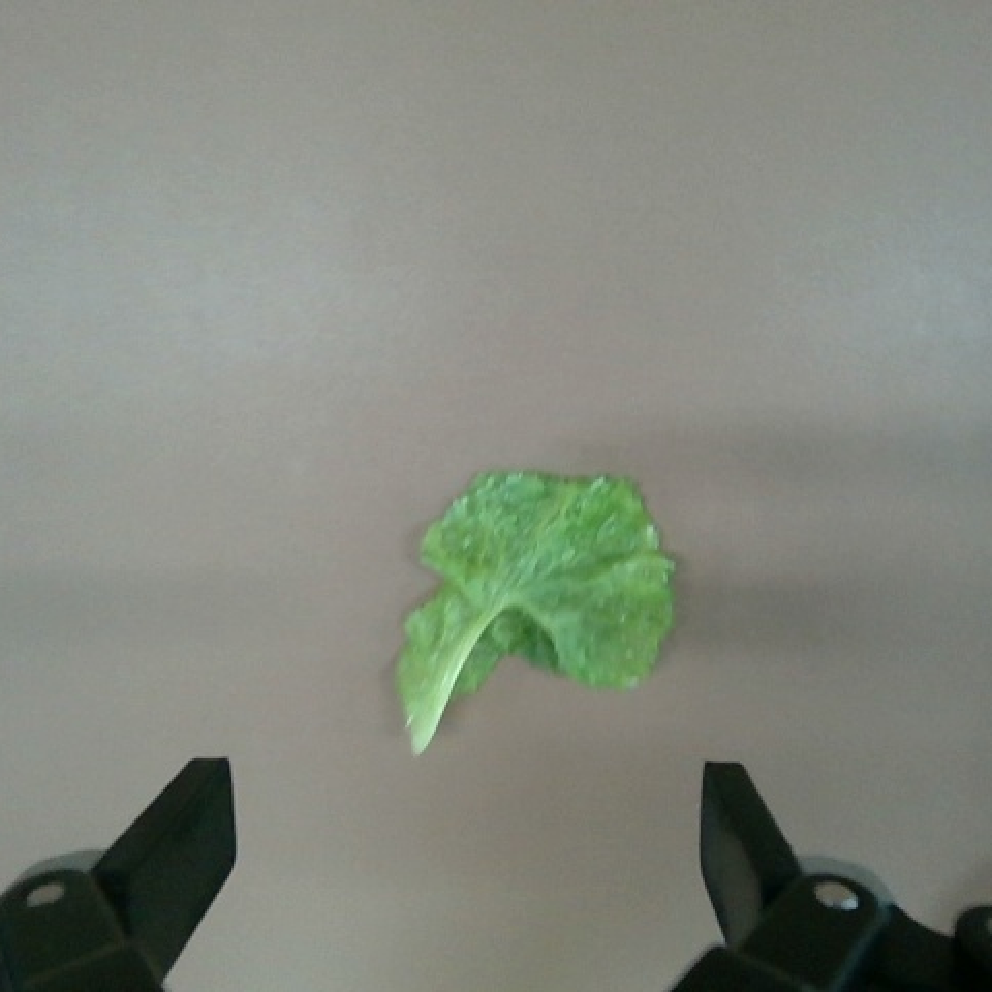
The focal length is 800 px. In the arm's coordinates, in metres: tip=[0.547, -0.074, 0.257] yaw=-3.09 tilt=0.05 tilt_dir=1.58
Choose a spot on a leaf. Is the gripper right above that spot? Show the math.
Leaf: at (554, 567)
Spot straight below the gripper: (498, 561)
Gap right in the picture ≈ 0.028 m
Gap up in the picture ≈ -0.002 m
Picture right, in the arm's axes = (cos(yaw), sin(yaw)) = (cos(-3.09), sin(-3.09)) = (-0.999, -0.052)
Picture up, in the arm's axes = (-sin(yaw), cos(yaw)) = (0.052, -0.999)
Move = gap right × picture right + gap up × picture up = 0.028 × (-0.999, -0.052) + (-0.002) × (0.052, -0.999) = (-0.028, 0.001) m
Target = tip + move = (0.547, -0.074) + (-0.028, 0.001) = (0.519, -0.073) m
Distance to move = √((-0.028)² + 0.001²) = 0.028 m
Lined up (within 0.02 m)? 0.028 ≥ 0.02, so no
